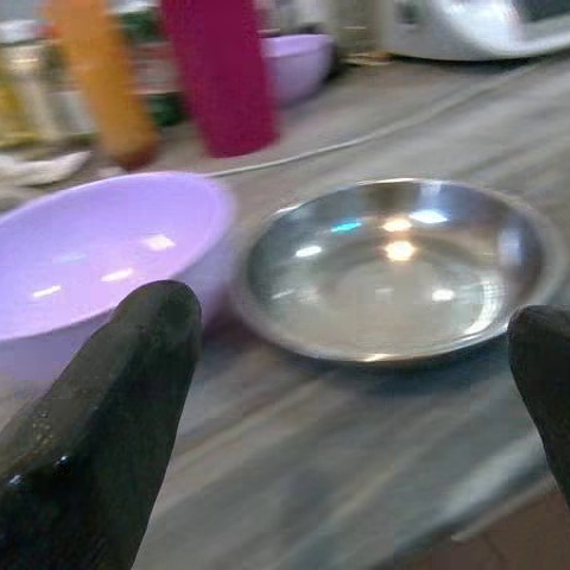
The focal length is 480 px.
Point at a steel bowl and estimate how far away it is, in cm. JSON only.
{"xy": [391, 272], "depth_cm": 26.7}
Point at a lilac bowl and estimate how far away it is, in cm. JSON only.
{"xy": [29, 285], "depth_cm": 24.8}
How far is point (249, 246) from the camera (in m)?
0.254
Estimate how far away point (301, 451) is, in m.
0.186
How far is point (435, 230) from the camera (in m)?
0.282
